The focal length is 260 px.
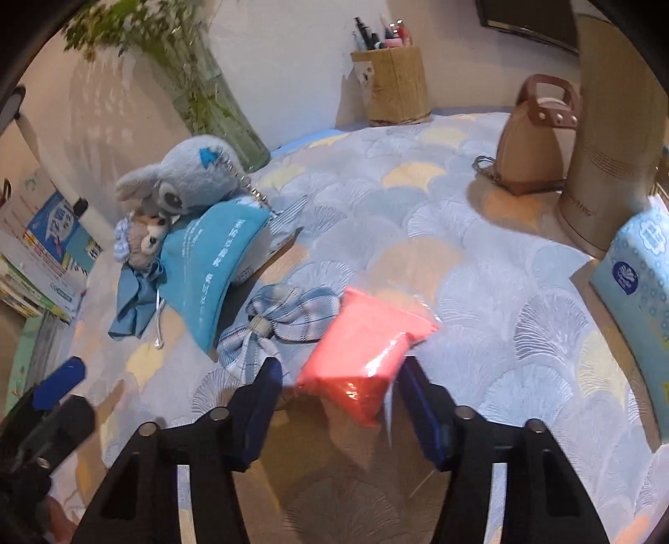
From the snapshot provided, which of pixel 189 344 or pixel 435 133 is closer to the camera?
pixel 189 344

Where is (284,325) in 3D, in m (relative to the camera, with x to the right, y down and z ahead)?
(-0.033, 0.023, 0.163)

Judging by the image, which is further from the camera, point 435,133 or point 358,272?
point 435,133

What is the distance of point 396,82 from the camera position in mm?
241

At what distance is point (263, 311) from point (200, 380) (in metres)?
0.07

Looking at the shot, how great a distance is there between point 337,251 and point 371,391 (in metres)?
0.11

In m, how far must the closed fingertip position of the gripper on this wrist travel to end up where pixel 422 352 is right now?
0.05

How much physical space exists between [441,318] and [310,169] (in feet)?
0.68

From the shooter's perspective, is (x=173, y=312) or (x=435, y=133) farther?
(x=435, y=133)

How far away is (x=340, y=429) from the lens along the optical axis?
4.80 inches

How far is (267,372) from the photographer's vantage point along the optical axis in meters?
0.10

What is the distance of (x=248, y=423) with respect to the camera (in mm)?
73

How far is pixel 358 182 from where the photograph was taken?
233 millimetres

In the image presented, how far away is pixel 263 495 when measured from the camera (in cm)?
10.7

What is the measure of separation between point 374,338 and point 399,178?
17.1cm

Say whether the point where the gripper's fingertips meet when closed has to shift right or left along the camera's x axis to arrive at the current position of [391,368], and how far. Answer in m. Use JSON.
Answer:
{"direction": "right", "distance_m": 0.026}

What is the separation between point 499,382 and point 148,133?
55.3 centimetres

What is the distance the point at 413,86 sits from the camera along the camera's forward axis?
0.807 feet

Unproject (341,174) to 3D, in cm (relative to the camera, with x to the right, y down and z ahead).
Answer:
(0.6, -11.7, 24.3)

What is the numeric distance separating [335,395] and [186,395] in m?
0.12

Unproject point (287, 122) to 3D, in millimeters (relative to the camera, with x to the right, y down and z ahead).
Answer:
(-74, -261, 336)

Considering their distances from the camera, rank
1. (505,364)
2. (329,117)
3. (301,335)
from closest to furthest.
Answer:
(505,364), (301,335), (329,117)

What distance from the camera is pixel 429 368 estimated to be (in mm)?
127

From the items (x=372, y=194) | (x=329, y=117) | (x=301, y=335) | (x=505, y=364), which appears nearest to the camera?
(x=505, y=364)

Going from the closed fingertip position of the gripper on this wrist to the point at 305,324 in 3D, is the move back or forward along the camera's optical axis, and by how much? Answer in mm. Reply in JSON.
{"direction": "forward", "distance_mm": 31}

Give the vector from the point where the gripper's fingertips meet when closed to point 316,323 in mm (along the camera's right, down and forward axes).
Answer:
(-13, -16, 29)

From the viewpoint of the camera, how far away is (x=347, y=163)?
9.90 inches
